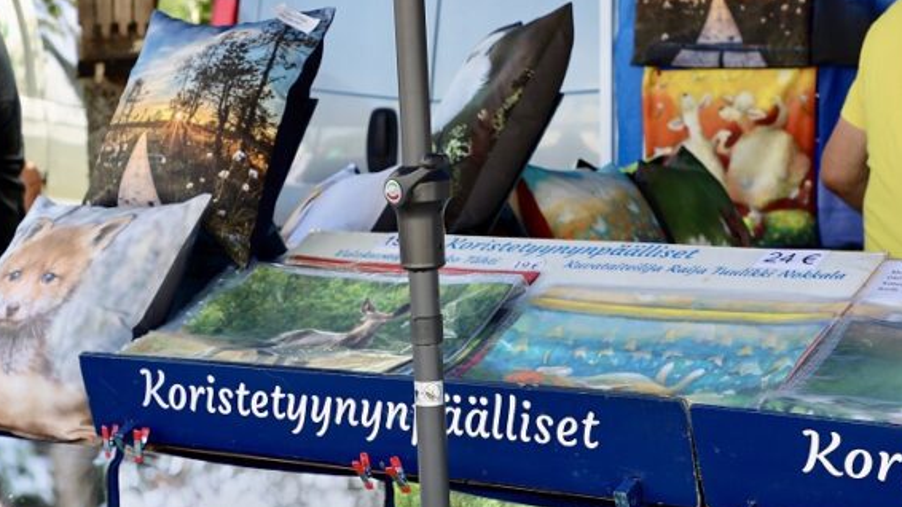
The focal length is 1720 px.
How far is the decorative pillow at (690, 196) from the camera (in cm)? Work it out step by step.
Opposite edges: (681, 146), (738, 246)
Physical span ≈ 25.8 cm
Apparent span = √((738 − 681)² + (246 − 146)²) = 115 px
Depth = focal length × physical span / apparent span = 1720 × 25.8 / 115 = 385.9 cm
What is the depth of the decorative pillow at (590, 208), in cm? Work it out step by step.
Opposite edges: (515, 205), (654, 211)
Physical span ≈ 27.6 cm
Apparent span = √((654 − 515)² + (211 − 205)²) = 139 px
Depth = focal length × physical span / apparent span = 1720 × 27.6 / 139 = 341.5 cm
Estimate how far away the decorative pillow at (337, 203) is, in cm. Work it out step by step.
Opposite edges: (281, 229), (387, 205)
Physical span ≈ 18.9 cm
Apparent span = √((387 − 281)² + (229 − 205)²) = 109 px
Depth = focal length × physical span / apparent span = 1720 × 18.9 / 109 = 298.2 cm
